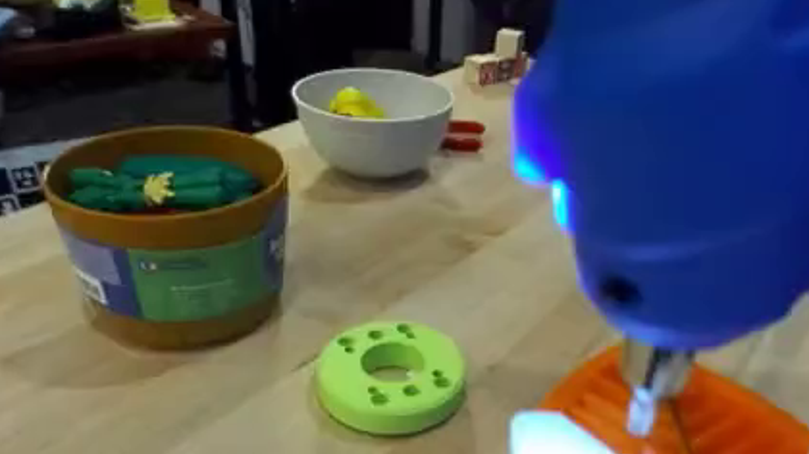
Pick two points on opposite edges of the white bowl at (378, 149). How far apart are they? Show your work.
Actual size: about 13.0 cm
Edge pixels: (301, 122), (447, 122)
Size in pixels = 447 - 301 = 146 px
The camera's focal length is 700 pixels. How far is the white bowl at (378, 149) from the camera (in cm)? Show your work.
Depth = focal length * actual size / size in pixels = 700 * 13.0 / 146 = 62.3 cm
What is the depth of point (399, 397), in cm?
39.3
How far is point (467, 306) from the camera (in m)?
0.509
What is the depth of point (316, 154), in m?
0.710
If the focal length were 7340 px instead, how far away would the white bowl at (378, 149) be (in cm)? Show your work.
Depth = focal length * actual size / size in pixels = 7340 * 13.0 / 146 = 653.6 cm
